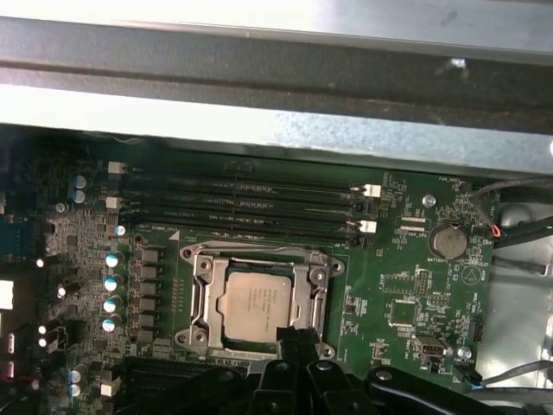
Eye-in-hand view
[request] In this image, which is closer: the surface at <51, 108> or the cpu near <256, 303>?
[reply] surface at <51, 108>
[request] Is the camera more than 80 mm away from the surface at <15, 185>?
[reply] yep
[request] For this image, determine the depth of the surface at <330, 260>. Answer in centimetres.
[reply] 21.6
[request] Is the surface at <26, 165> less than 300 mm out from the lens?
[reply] yep
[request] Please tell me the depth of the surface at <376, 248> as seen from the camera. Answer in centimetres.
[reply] 21.6
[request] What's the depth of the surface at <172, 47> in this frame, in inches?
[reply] 2.4
